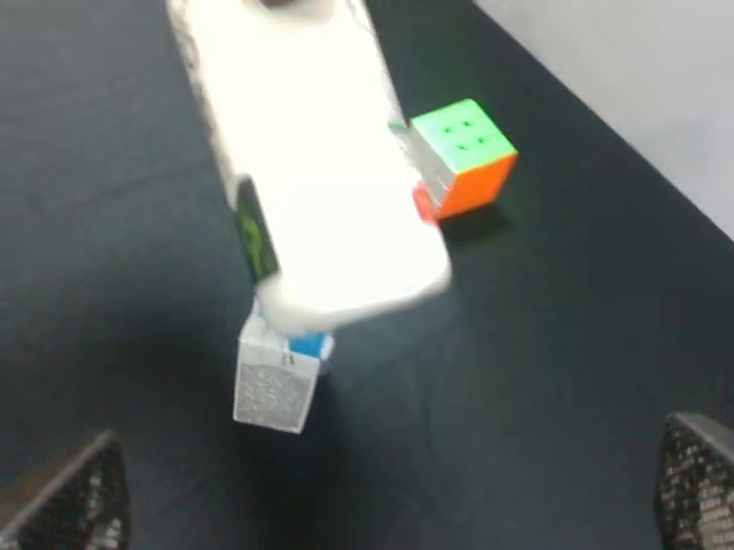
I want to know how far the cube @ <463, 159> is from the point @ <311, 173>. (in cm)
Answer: 31.3
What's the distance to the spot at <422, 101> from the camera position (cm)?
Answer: 57.5
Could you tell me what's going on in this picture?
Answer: A long, overexposed white object fills the upper middle of the view, with a green and orange puzzle cube to its right and a small grey-white boxy item with a bit of blue below it. They are over a dark surface with a pale area at the upper right. Two dark, speckled gripper fingertips poke in at the bottom corners.
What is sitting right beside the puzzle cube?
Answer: A long, very bright white object is right next to the puzzle cube.
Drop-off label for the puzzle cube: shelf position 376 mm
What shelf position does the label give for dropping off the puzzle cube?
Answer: The label gives a shelf position of 376 mm.
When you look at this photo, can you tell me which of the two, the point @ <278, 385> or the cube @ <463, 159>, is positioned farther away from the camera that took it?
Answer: cube
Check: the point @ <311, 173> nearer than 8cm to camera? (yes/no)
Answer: No
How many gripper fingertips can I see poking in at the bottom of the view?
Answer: Two fingertips
